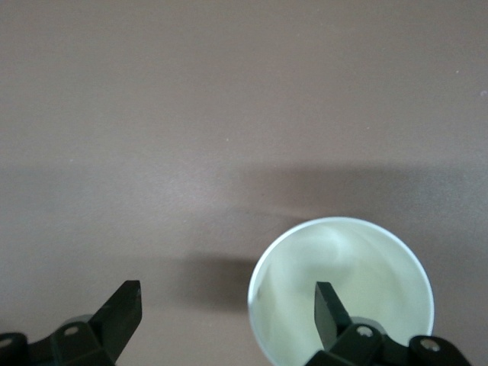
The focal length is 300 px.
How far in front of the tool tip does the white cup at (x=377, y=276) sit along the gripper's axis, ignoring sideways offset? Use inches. 1.3
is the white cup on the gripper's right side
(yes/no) yes
